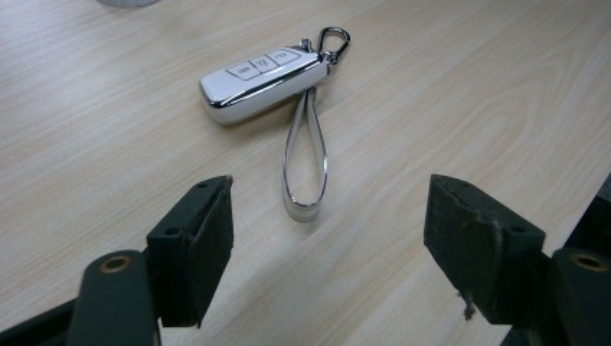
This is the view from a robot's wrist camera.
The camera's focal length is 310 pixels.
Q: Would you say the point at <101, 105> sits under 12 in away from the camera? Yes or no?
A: Yes
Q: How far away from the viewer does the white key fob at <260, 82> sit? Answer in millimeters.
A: 159 mm
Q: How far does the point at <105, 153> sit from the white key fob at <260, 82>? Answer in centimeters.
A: 8.7 cm
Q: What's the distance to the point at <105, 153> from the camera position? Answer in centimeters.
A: 15.9 cm
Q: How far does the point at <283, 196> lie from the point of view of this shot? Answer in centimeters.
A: 15.4 cm
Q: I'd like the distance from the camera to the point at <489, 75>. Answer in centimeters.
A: 21.6 cm
